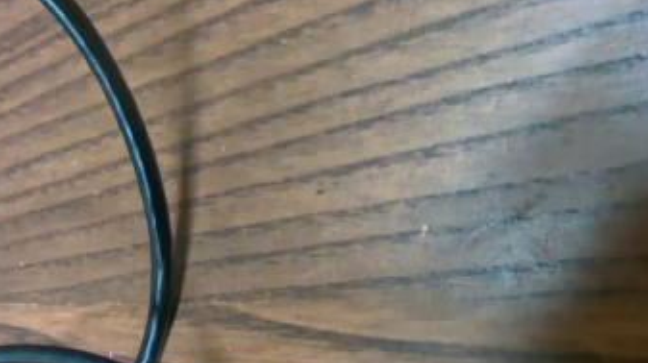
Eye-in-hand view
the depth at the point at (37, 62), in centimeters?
about 16.1 centimeters

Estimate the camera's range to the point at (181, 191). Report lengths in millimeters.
about 139 millimeters

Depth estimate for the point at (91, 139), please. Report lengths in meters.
about 0.152 meters

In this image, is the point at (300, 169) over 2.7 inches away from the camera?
yes

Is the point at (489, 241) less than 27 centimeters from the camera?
yes

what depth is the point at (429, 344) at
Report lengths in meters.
about 0.112 meters

